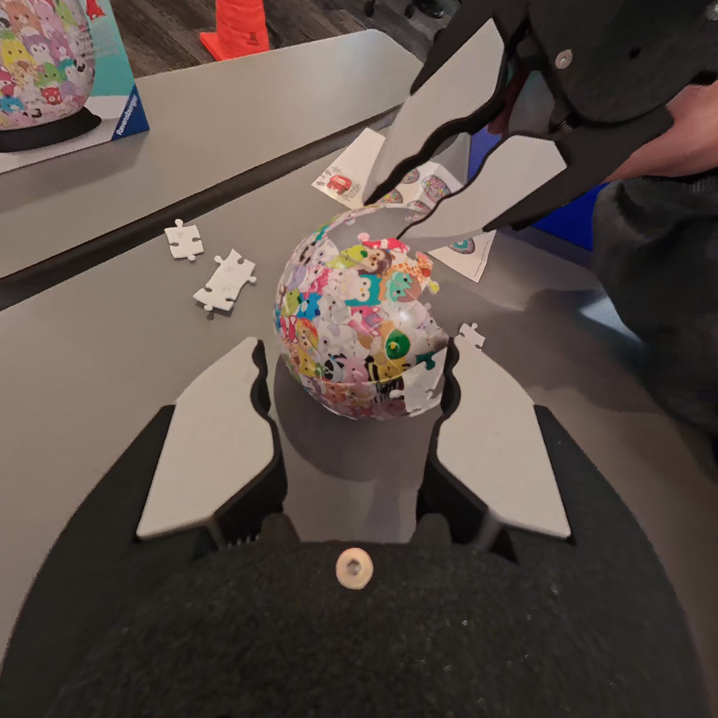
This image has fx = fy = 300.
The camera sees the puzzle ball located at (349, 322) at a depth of 13.4 cm.
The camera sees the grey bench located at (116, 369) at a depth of 20.5 cm.
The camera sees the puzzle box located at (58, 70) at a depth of 22.1 cm.
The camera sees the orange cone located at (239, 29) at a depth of 130.3 cm.
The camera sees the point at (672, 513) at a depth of 28.4 cm.
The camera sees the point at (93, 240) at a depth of 23.6 cm.
